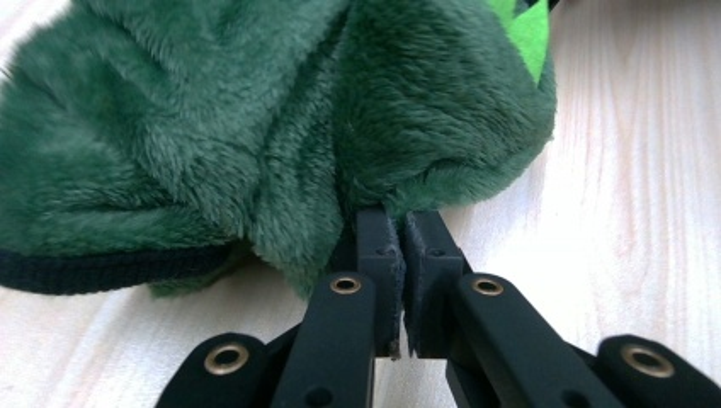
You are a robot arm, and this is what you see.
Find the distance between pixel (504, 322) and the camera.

Maybe 6.1 centimetres.

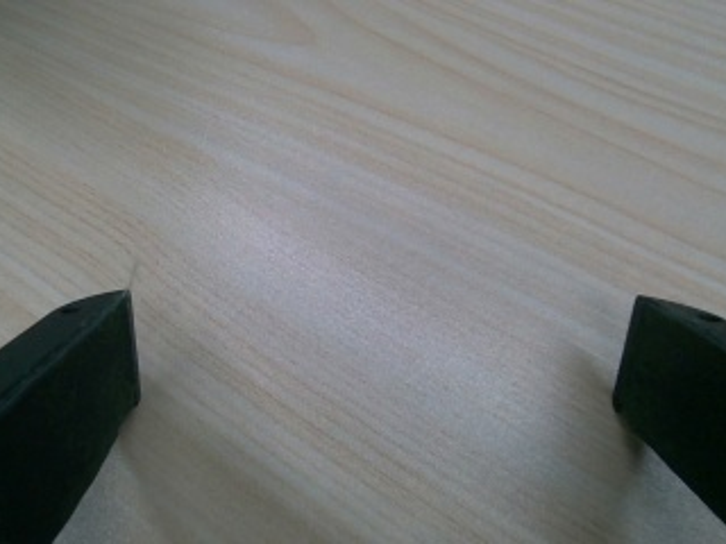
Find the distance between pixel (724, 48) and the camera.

Maybe 15.1 centimetres.

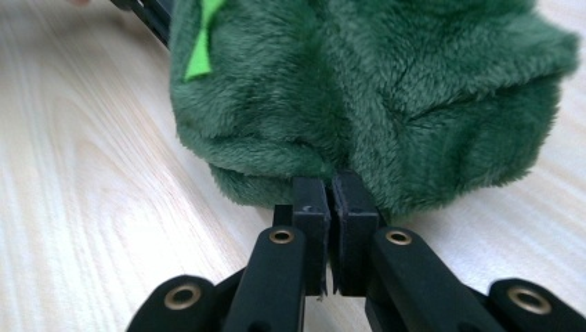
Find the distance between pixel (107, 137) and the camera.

Maybe 16.0 centimetres.

